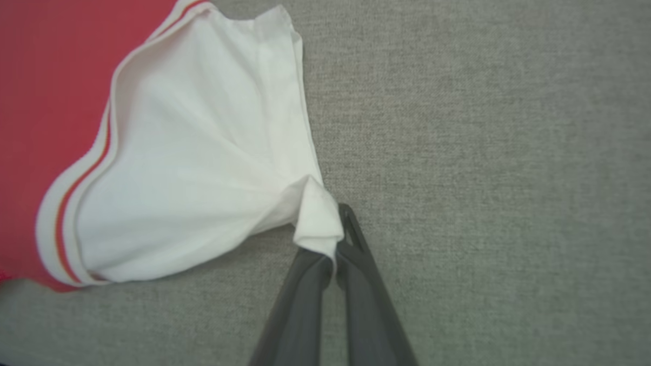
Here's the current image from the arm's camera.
How far do you reckon the point at (621, 147) is from the point at (513, 333), in inches? Answer: Between the point at (621, 147) and the point at (513, 333), the distance is 3.6 inches.
depth from camera for the point at (419, 247)
In inches, please. Answer: The camera's distance to the point at (419, 247) comes out to 4.3 inches.
Would you say the point at (490, 359) sits under 1.8 inches away from the camera? Yes or no? Answer: no
Tell me how far into the scene the point at (550, 283) sits, measured from the camera. In inches, please. Answer: The photo places the point at (550, 283) at a depth of 4.2 inches.
Can you tell if the point at (621, 147) is more than 3 inches away from the camera? Yes or no? Answer: yes
Depth reading at the point at (552, 342), in inches? Answer: The distance from the camera to the point at (552, 342) is 4.0 inches.
